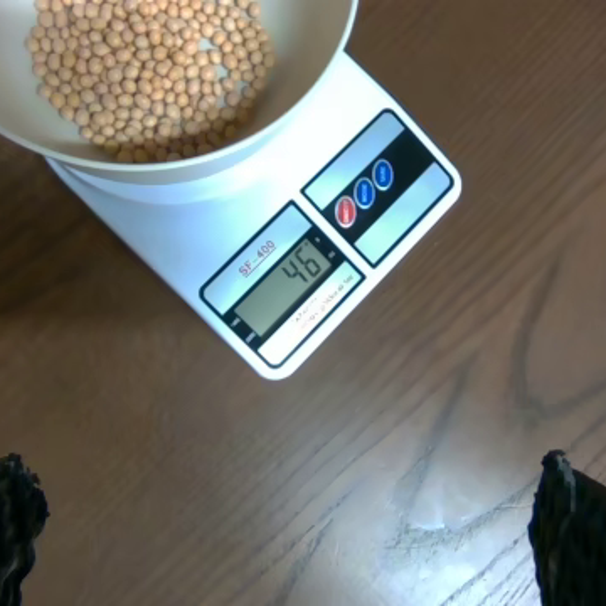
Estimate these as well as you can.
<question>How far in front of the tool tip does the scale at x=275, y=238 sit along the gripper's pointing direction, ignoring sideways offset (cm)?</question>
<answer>19.0 cm from the fingertips.</answer>
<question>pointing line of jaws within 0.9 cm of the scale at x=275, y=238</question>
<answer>no</answer>
